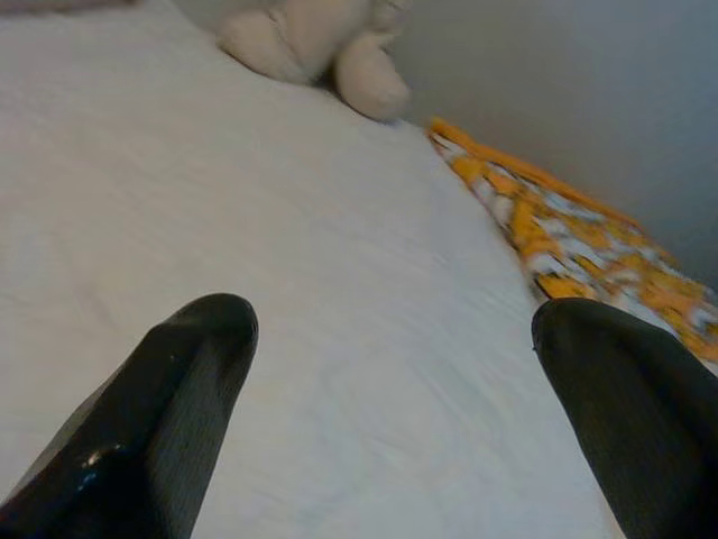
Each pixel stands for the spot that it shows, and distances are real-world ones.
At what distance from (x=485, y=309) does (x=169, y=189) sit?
44.7cm

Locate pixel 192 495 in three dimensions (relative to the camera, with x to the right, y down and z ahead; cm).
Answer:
(-2.8, 3.7, 7.4)

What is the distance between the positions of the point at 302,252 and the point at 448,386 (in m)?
0.24

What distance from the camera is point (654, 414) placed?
6.6 cm

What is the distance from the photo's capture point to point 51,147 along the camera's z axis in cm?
51.2

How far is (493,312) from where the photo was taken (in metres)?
0.65

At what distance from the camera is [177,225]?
50.3 cm

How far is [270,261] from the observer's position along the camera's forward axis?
52.8 cm

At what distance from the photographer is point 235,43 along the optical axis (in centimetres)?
102.2

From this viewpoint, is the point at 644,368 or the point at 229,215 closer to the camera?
the point at 644,368

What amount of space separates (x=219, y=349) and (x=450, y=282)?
1.990ft

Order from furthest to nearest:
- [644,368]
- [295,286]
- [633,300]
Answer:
[633,300], [295,286], [644,368]

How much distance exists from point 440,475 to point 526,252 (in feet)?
1.74

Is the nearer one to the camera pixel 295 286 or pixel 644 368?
pixel 644 368

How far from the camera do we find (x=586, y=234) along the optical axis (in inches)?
43.19

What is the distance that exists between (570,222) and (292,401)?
0.95 metres

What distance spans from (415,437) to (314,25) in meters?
0.95

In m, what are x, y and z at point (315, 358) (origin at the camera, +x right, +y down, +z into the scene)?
(-0.047, 0.086, 0.441)

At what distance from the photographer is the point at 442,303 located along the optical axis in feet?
2.02

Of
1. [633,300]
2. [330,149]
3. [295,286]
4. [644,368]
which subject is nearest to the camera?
[644,368]

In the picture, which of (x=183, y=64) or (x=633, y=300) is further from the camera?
(x=183, y=64)

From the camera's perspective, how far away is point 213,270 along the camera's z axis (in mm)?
474

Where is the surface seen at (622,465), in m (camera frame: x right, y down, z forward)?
(0.042, 0.032, 0.074)
